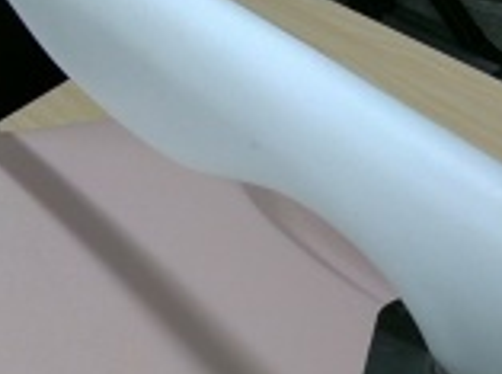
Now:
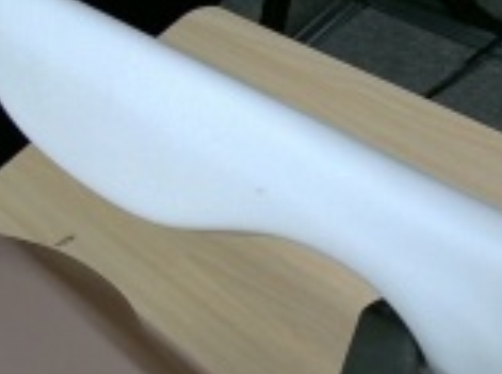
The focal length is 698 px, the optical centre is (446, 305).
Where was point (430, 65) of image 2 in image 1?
hidden
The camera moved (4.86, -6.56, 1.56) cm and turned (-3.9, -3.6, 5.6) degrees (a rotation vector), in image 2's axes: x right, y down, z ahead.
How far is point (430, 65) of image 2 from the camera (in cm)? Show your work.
Match in image 1: hidden, so can't triangulate
Estimated depth ~ 139.8 cm
